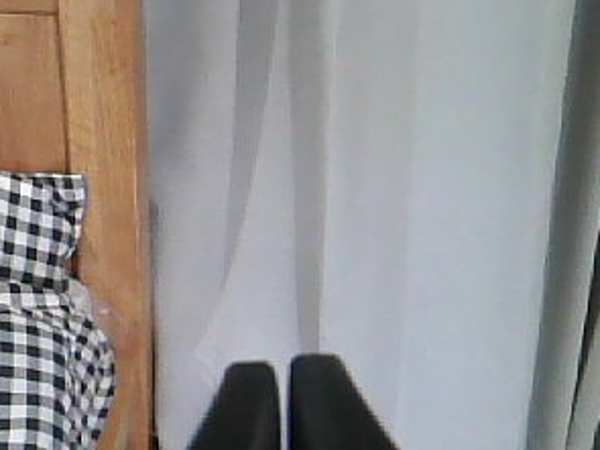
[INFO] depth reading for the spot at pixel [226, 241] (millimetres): 1033
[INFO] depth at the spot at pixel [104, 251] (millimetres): 924
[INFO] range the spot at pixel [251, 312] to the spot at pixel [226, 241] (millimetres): 79
